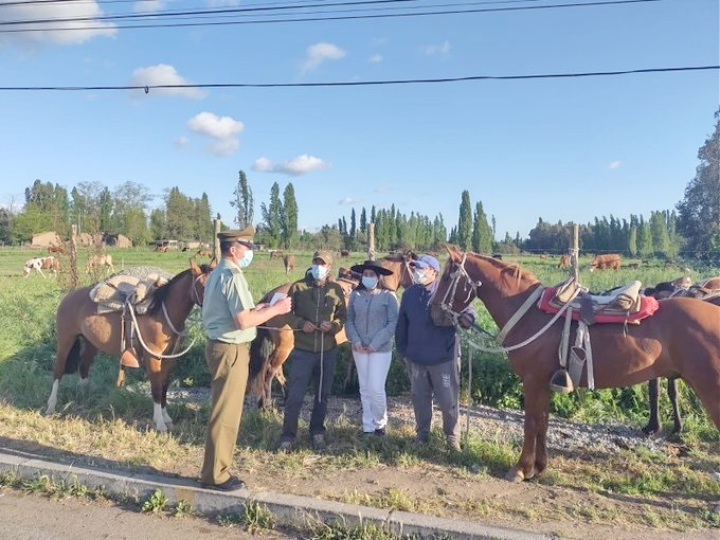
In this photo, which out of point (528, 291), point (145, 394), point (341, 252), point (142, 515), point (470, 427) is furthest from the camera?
point (341, 252)

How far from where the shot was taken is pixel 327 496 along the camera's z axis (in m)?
4.13

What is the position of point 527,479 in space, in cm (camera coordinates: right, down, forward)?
(142, 177, 459)

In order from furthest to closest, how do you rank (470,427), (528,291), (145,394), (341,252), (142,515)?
(341,252) → (145,394) → (470,427) → (528,291) → (142,515)

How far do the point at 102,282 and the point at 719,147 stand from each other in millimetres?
37192

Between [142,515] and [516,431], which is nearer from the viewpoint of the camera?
[142,515]

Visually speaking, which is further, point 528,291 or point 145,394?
point 145,394

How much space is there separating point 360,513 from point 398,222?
249 feet

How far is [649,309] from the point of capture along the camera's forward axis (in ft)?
14.4

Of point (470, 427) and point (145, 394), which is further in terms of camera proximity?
point (145, 394)

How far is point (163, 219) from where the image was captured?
5631 centimetres

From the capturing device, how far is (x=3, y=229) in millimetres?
63156

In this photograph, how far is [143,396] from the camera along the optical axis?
6.69 metres

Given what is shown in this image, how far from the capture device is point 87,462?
189 inches

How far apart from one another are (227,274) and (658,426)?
4.98 metres

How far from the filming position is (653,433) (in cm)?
594

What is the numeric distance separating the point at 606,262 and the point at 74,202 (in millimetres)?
56664

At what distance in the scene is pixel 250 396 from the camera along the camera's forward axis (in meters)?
6.94

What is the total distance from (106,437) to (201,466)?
126cm

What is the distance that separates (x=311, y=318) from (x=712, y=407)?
3468mm

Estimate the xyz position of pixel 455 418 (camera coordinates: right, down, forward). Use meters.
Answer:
(0.92, 1.43, 5.21)

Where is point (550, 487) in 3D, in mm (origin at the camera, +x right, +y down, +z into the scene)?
(1555, 1781, 4434)

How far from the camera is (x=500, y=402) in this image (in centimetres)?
691
